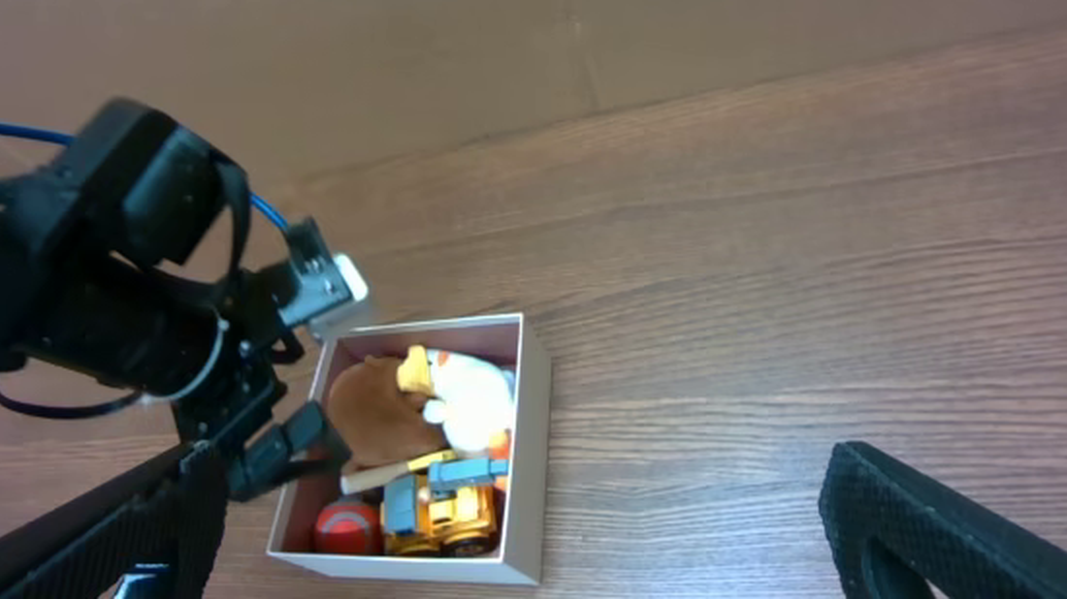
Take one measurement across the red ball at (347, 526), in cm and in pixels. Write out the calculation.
True size ≈ 3.9 cm
Opposite edges: (347, 501), (347, 553)
Size in pixels = 553 − 501 = 52 px
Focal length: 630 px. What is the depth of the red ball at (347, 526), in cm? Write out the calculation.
Depth = focal length × true size ÷ size in pixels = 630 × 3.9 ÷ 52 = 47.2 cm
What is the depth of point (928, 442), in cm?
45.3
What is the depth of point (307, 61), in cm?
73.1
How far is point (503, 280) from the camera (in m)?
0.669
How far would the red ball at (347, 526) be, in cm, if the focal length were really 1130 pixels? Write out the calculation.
Depth = focal length × true size ÷ size in pixels = 1130 × 3.9 ÷ 52 = 84.8 cm
